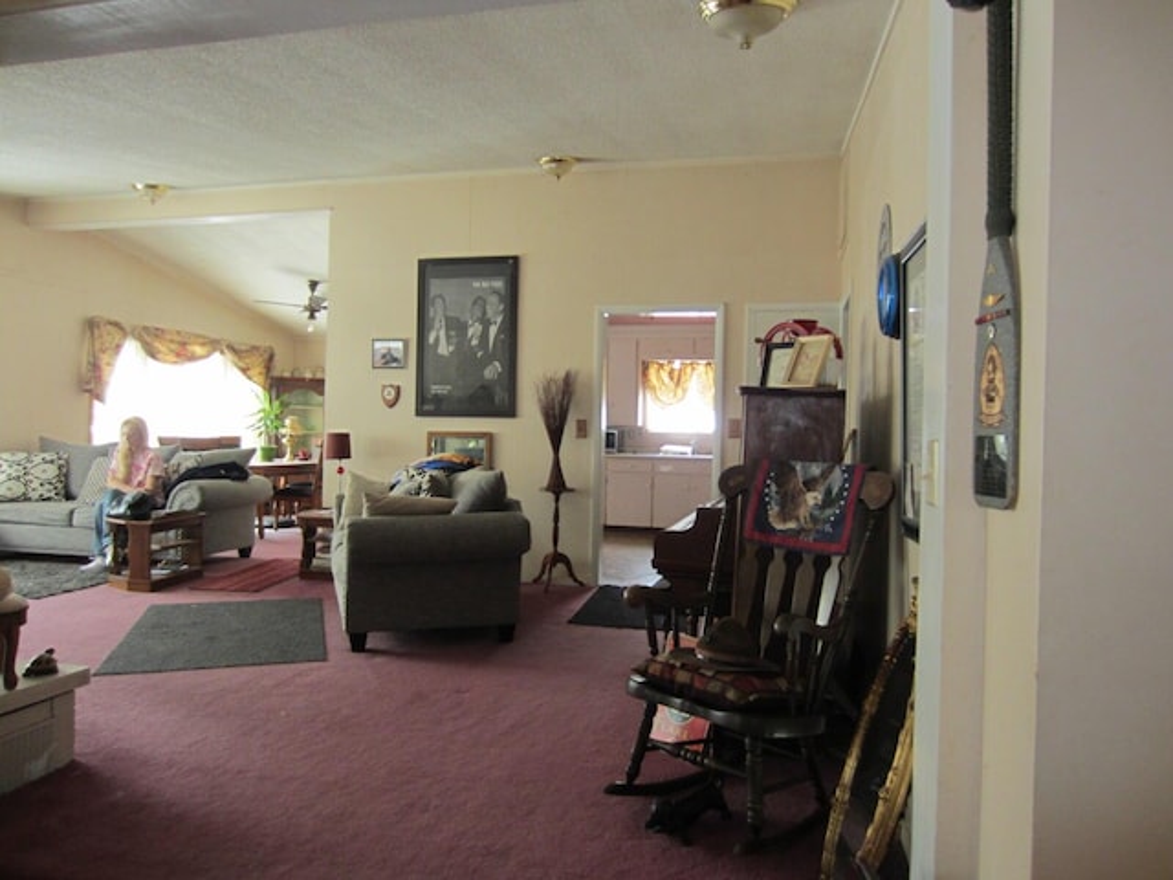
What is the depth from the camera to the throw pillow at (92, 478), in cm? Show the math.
Edge pixels: (105, 457), (85, 504)
True span across the view: about 41.6 cm
Span in pixels = sqrt((105 - 85)^2 + (504 - 457)^2) = 51 px
Focal length: about 780 px
Depth = focal length * true span / span in pixels = 780 * 41.6 / 51 = 636.2 cm
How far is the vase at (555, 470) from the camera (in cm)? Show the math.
Edge pixels: (558, 453), (547, 492)
True span across the view: about 28.5 cm
Span in pixels = sqrt((558 - 547)^2 + (492 - 453)^2) = 41 px
Depth = focal length * true span / span in pixels = 780 * 28.5 / 41 = 542.2 cm
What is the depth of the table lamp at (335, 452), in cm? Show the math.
Edge pixels: (338, 431), (338, 474)
True span across the view: about 32.3 cm
Span in pixels = 474 - 431 = 43 px
Depth = focal length * true span / span in pixels = 780 * 32.3 / 43 = 585.9 cm
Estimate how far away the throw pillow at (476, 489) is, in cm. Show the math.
Edge pixels: (454, 492), (507, 492)
True span across the view: about 29.4 cm
Span in pixels = 507 - 454 = 53 px
Depth = focal length * true span / span in pixels = 780 * 29.4 / 53 = 432.7 cm
